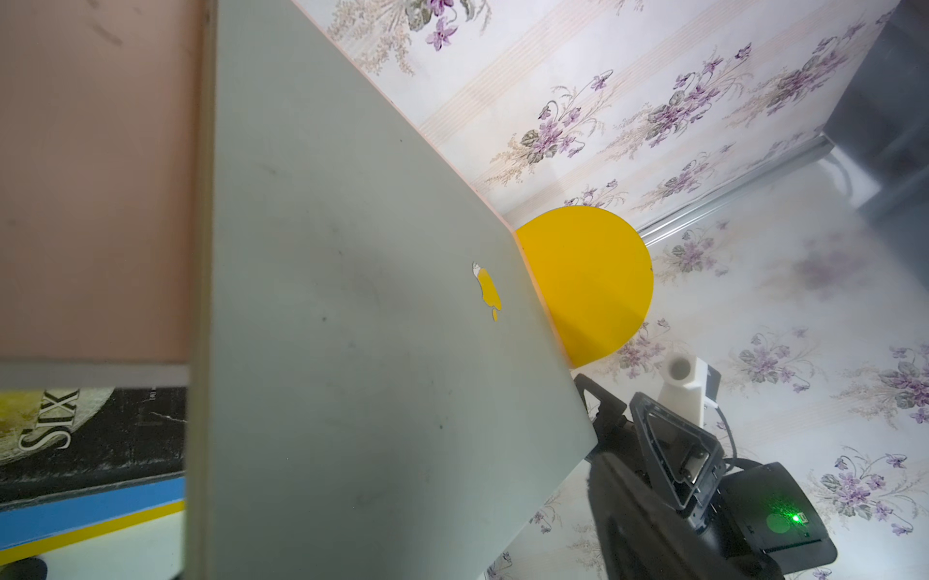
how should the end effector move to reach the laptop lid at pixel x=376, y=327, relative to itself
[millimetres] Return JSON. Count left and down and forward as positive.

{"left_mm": 26, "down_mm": -30, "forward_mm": 25}

